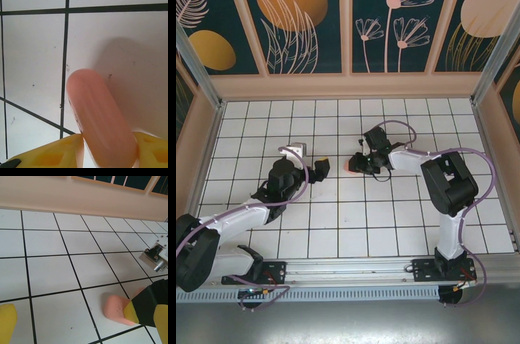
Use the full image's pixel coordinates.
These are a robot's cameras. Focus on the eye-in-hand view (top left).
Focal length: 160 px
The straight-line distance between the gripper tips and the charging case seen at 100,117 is 1.8 centimeters.
